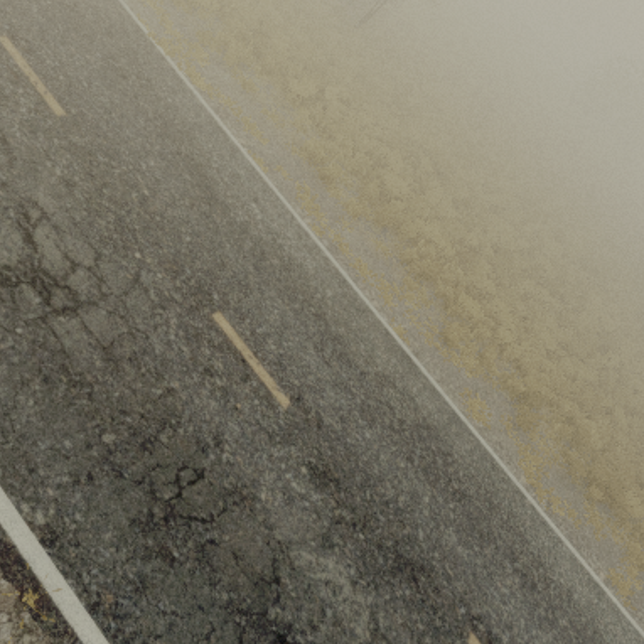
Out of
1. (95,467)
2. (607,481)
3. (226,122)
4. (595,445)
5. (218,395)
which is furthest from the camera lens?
(595,445)

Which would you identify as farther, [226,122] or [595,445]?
[595,445]

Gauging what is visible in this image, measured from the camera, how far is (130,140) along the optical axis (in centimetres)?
899

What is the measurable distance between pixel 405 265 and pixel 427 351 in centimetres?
245

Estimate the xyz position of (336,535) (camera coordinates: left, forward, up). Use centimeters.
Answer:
(-19, 773, -280)

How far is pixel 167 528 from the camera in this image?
6.41 meters

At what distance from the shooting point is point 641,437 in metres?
16.2

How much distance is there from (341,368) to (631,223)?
98.0ft

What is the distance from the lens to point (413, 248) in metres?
14.2

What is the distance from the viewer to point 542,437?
42.7 feet

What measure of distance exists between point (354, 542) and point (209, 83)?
9713 mm

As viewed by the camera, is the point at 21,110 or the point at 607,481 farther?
the point at 607,481

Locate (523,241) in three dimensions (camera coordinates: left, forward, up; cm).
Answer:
(-706, 1877, 291)

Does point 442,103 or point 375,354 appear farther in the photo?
point 442,103

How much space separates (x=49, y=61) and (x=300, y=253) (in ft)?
18.3

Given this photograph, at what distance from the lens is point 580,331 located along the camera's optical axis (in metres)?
17.9

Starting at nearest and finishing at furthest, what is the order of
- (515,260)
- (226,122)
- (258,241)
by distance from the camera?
(258,241), (226,122), (515,260)

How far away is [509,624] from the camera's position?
8964 mm

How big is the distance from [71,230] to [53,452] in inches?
121

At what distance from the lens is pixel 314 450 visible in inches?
323

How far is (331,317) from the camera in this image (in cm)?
1007

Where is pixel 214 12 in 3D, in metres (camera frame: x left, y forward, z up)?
(2.85, 13.31, 8.25)

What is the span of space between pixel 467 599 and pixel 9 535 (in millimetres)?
6394
